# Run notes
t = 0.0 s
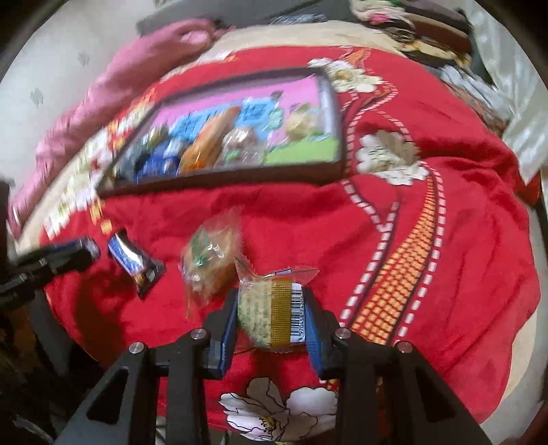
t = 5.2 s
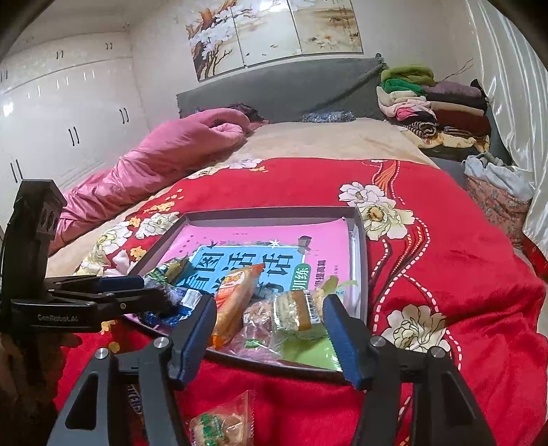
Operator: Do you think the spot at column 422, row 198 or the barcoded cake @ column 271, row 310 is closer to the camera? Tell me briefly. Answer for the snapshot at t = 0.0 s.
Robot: Pretty sure it's the barcoded cake @ column 271, row 310.
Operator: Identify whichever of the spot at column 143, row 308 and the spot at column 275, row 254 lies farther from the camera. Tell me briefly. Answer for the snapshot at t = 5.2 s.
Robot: Probably the spot at column 275, row 254.
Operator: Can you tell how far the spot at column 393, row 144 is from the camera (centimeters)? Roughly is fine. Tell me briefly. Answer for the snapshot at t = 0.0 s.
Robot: I'd estimate 17 cm.
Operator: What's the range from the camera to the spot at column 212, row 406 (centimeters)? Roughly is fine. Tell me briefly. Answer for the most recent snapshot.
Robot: The depth is 13 cm.
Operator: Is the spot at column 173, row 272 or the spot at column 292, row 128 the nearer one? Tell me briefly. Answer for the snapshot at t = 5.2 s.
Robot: The nearer one is the spot at column 173, row 272.
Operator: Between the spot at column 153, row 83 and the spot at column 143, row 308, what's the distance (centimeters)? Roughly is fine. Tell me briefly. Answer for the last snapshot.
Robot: I get 311 cm.
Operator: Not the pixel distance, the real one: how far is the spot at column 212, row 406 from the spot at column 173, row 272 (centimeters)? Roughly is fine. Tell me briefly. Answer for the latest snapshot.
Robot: Approximately 18 cm.
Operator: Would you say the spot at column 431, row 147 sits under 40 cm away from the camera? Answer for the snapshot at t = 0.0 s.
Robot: yes
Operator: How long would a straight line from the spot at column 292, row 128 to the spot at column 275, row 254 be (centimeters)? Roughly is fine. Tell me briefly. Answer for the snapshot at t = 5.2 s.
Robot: Looks like 130 cm.
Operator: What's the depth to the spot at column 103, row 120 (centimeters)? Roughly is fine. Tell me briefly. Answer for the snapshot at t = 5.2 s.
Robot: Its depth is about 176 cm.
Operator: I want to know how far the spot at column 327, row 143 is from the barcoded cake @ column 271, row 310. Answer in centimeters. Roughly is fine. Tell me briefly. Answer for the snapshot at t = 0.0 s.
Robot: About 13 cm, straight-line.
